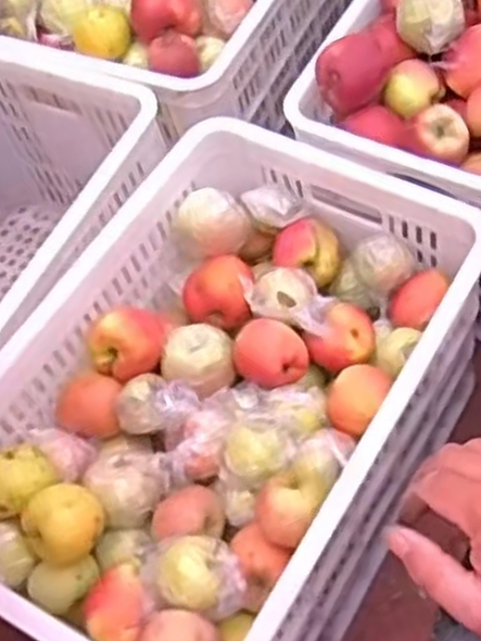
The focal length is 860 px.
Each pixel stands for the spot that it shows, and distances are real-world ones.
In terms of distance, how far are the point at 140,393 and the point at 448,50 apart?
49.2cm

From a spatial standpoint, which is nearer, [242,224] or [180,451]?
[180,451]

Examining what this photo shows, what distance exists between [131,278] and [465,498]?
0.532 meters

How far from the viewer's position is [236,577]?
732 millimetres

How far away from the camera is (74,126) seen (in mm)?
1113

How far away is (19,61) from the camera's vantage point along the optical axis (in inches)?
40.55

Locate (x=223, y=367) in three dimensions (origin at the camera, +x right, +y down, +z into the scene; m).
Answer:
(-0.015, 0.047, 0.876)

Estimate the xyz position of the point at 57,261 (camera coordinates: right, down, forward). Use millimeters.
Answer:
(-184, -61, 916)

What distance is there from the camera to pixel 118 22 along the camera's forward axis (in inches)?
40.29

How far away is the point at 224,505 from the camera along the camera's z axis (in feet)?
2.695

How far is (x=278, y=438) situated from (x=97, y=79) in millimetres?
467

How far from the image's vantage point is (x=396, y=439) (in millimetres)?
819

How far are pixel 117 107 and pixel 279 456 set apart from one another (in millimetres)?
470

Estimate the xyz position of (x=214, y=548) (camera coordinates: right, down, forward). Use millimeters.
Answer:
(-21, 195, 753)

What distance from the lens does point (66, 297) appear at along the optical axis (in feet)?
2.880

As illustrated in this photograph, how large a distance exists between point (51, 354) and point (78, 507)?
6.39 inches

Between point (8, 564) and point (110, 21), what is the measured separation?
60.3 centimetres

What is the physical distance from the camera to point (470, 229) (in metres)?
0.821

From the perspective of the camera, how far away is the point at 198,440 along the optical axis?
83.4cm
